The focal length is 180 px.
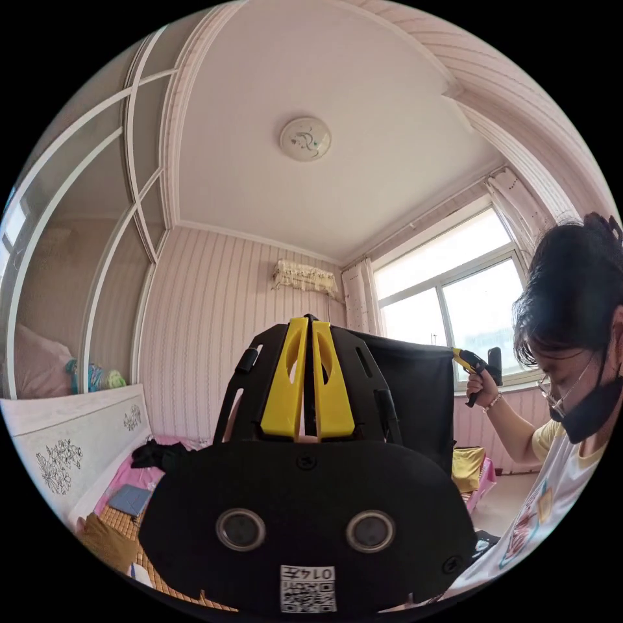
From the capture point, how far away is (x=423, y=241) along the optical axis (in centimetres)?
231.9

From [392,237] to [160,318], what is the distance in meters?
3.245

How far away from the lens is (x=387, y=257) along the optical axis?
2717 millimetres

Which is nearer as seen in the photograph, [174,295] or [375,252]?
[174,295]

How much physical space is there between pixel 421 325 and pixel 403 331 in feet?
0.915

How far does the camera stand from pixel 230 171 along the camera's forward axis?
1.355m

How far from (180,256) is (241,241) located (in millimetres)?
822

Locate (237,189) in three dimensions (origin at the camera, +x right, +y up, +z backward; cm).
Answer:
(-83.4, 136.3, -158.2)

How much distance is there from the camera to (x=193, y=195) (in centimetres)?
149.2

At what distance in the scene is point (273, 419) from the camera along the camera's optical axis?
6.2 centimetres

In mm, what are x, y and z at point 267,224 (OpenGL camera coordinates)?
(-609, 1196, -2146)

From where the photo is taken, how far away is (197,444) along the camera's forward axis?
1254 millimetres

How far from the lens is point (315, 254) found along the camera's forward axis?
2853mm

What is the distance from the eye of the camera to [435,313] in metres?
2.083

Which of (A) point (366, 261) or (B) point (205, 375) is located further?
(A) point (366, 261)

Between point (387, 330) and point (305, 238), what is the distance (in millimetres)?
1828

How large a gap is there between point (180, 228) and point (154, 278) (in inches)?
29.04

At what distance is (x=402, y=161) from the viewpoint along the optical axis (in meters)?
1.353

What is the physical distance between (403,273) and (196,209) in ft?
9.783

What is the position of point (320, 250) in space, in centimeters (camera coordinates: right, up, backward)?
(9.8, 105.7, -282.2)

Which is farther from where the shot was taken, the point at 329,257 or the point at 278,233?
the point at 329,257
